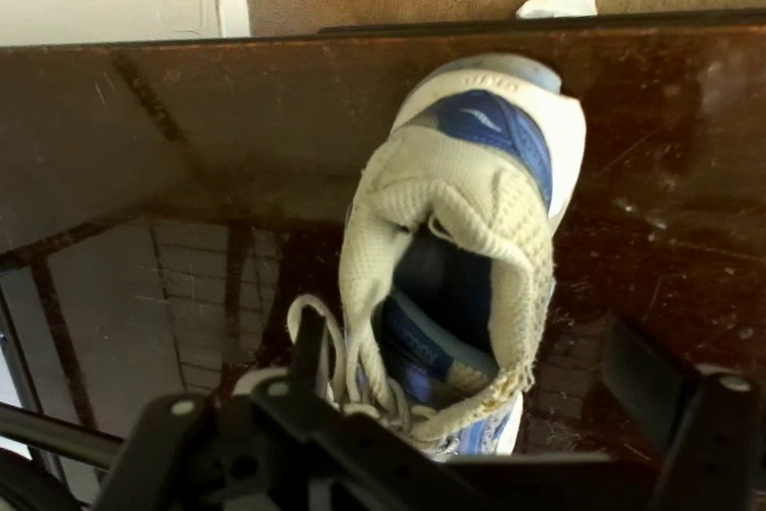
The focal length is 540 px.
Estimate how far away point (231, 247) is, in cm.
35.7
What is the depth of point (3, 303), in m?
0.47
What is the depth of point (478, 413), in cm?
20.5
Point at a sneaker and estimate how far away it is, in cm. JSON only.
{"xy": [473, 167], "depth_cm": 16.7}
